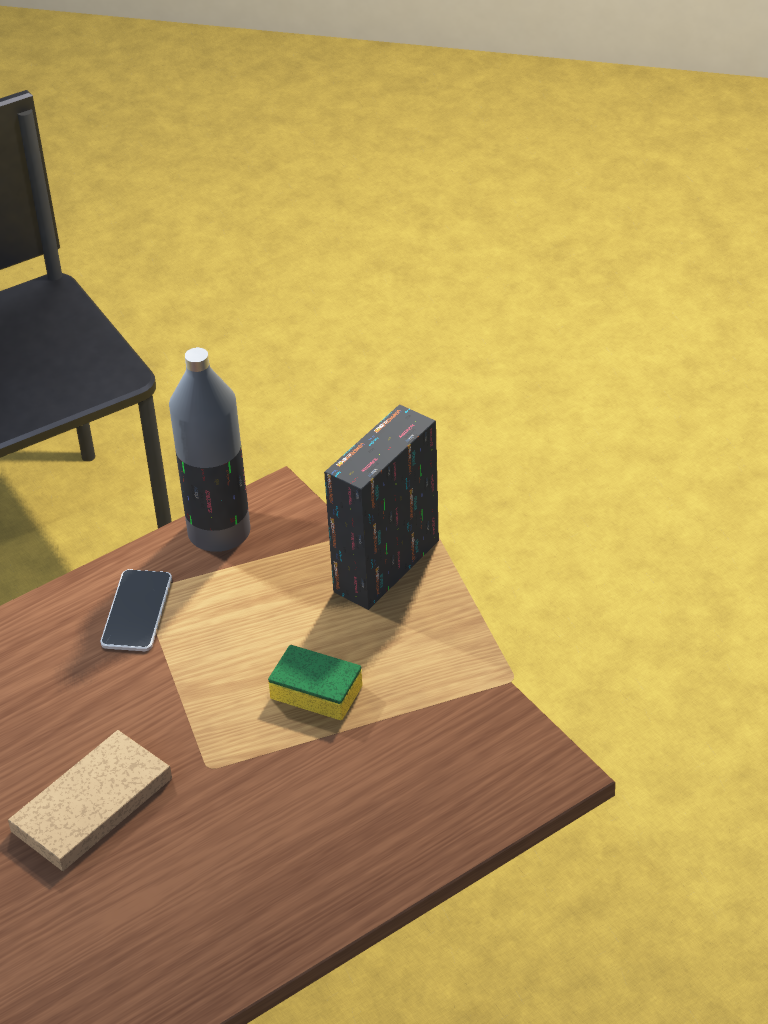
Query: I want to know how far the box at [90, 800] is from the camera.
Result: about 2.37 meters
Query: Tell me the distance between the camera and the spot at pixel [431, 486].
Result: about 2.63 meters
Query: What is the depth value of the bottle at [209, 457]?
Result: about 2.60 meters
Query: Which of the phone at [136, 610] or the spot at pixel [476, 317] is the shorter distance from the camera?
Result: the phone at [136, 610]
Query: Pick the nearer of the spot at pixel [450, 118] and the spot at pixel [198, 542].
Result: the spot at pixel [198, 542]
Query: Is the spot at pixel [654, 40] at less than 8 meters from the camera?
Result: yes
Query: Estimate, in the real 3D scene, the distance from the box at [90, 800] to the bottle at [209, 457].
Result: about 0.49 meters
